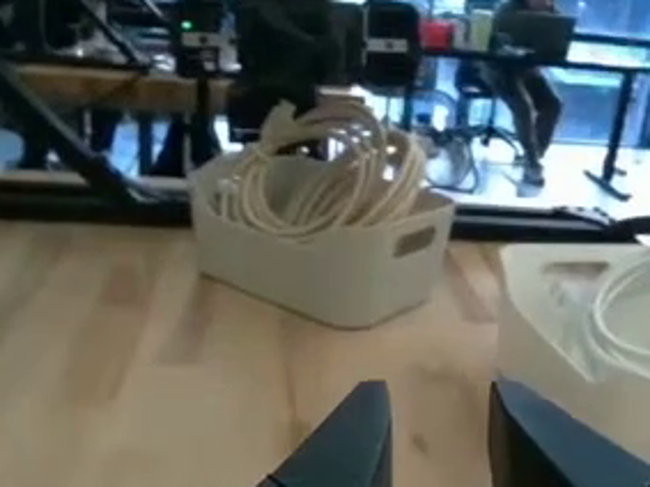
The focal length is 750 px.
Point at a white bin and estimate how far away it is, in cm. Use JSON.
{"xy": [350, 276], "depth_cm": 53.3}
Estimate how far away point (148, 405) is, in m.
0.431
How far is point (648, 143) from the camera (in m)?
4.593
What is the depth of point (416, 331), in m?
0.565
